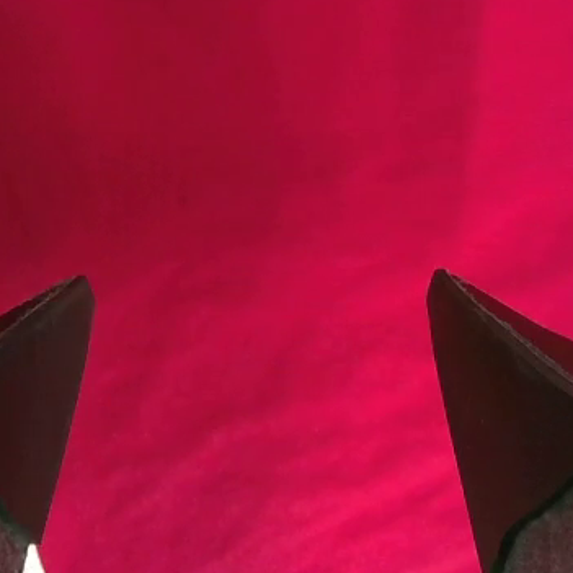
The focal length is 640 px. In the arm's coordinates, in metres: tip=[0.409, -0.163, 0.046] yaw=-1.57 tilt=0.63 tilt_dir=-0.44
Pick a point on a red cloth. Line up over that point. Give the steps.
Red cloth: pixel (248, 72)
Where the gripper would land: (228, 252)
Offset right in the image ~ 0.005 m
Offset up in the image ~ 0.047 m
Image right, in the arm's axes = (cos(yaw), sin(yaw)) = (cos(-1.57), sin(-1.57)) = (0.001, -1.000)
Image up, in the arm's axes = (-sin(yaw), cos(yaw)) = (1.000, 0.001)
Move = offset right * image right + offset up * image up = 0.005 * (0.001, -1.000) + 0.047 * (1.000, 0.001) = (0.047, -0.005) m
Target = tip + move = (0.409, -0.163) + (0.047, -0.005) = (0.456, -0.168) m
Distance to move = sqrt(0.047**2 + (-0.005)**2) = 0.047 m
Lined up before the move (within 0.02 m)? 0.047 >= 0.02, so no
